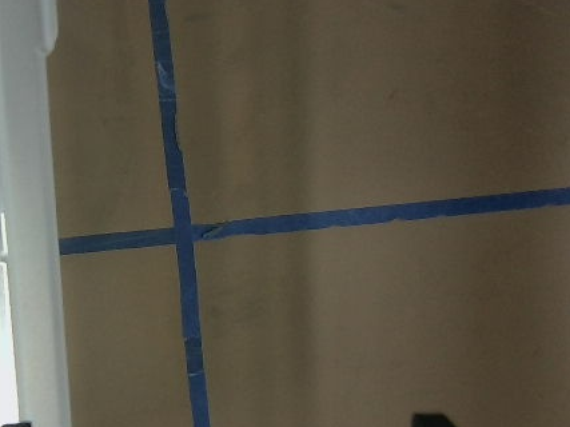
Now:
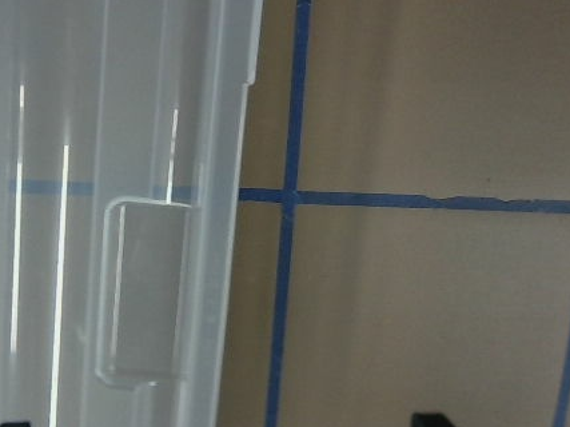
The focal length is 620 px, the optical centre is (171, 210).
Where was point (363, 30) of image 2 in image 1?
out of view
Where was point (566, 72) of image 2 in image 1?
out of view
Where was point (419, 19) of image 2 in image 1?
out of view
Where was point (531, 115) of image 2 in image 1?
out of view
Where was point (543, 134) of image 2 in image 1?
out of view
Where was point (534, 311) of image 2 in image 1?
out of view
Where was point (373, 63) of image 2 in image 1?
out of view
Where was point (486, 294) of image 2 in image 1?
out of view
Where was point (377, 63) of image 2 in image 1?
out of view
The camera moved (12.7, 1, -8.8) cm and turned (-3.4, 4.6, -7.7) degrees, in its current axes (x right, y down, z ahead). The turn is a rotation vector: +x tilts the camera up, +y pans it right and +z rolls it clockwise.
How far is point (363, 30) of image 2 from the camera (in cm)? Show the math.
Same point in image 1: out of view, so can't triangulate
Depth by eye ≈ 43.6 cm
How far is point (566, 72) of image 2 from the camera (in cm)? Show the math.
Same point in image 1: out of view, so can't triangulate
Depth by eye ≈ 44.9 cm
